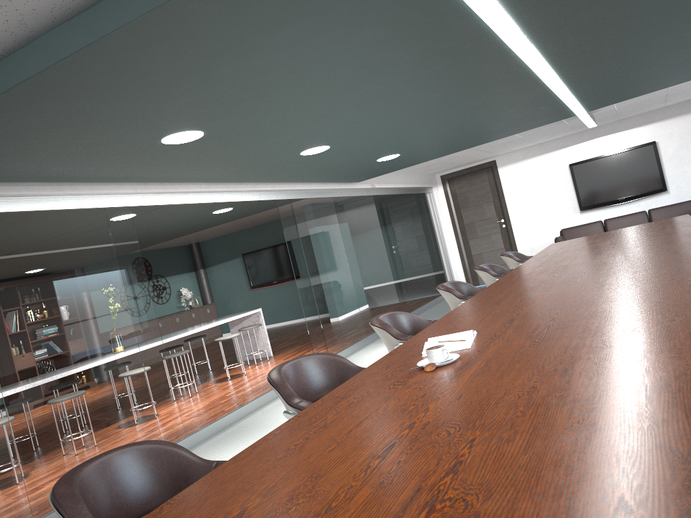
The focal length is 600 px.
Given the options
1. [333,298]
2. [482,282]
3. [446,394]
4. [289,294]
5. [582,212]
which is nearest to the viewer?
[446,394]

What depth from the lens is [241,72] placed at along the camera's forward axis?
104 inches

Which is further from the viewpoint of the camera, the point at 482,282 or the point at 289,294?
the point at 289,294

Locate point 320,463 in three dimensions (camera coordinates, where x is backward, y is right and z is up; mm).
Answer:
(-1304, -55, -445)

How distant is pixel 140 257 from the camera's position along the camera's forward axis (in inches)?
177

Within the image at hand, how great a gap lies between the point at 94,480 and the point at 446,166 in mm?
9175

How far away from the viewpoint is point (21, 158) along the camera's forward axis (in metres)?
3.13

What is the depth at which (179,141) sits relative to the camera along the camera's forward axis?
3523 millimetres

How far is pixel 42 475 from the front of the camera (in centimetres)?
348

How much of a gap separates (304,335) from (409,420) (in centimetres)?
866

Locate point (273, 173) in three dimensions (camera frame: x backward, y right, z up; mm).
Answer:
(-5513, -662, 793)

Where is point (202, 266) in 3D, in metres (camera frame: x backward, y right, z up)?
(-13.48, -3.23, -0.16)

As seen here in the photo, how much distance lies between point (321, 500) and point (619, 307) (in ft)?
5.07

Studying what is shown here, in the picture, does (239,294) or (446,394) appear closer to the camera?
(446,394)

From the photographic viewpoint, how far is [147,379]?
170 inches

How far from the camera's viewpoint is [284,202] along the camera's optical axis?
6.44m

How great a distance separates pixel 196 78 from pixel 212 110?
531mm

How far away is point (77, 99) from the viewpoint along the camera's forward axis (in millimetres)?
2495

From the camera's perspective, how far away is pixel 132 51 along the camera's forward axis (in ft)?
7.09

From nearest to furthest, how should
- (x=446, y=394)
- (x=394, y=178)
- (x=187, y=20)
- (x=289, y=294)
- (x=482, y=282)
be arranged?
1. (x=446, y=394)
2. (x=187, y=20)
3. (x=394, y=178)
4. (x=482, y=282)
5. (x=289, y=294)

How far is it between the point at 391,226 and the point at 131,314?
16.9 ft

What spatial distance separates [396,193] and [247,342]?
321cm
